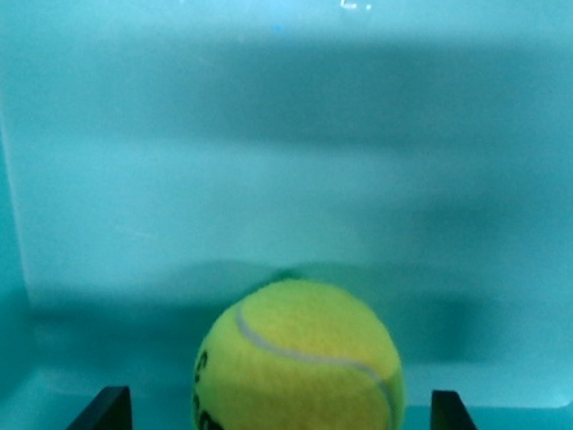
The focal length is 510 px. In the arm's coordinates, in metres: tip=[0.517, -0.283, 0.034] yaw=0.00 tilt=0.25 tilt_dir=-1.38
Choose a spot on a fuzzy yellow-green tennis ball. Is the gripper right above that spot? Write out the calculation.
Fuzzy yellow-green tennis ball: at (299, 383)
Spot straight below the gripper: (285, 402)
Error right in the picture ≈ 0.005 m
Error up in the picture ≈ 0.021 m
Picture right, in the arm's axes = (cos(yaw), sin(yaw)) = (cos(0.00), sin(0.00)) = (1.000, 0.000)
Picture up, in the arm's axes = (-sin(yaw), cos(yaw)) = (0.000, 1.000)
Move = error right * picture right + error up * picture up = 0.005 * (1.000, 0.000) + 0.021 * (0.000, 1.000) = (0.005, 0.021) m
Goal = tip + move = (0.517, -0.283) + (0.005, 0.021) = (0.522, -0.262) m
Length of the move = sqrt(0.005^2 + 0.021^2) = 0.022 m
Lined up (within 0.02 m)? 0.022 >= 0.02, so no
